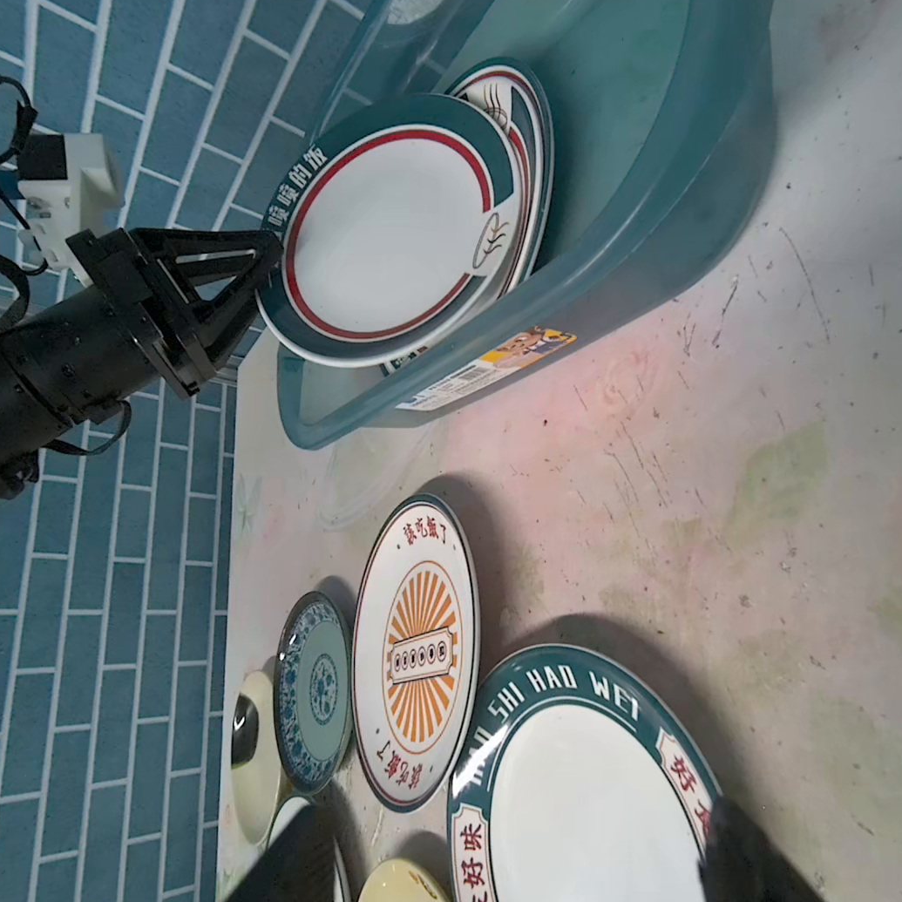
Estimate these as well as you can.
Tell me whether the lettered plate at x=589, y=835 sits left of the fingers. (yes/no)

No.

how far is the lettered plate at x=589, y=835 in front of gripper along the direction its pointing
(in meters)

0.116 m.

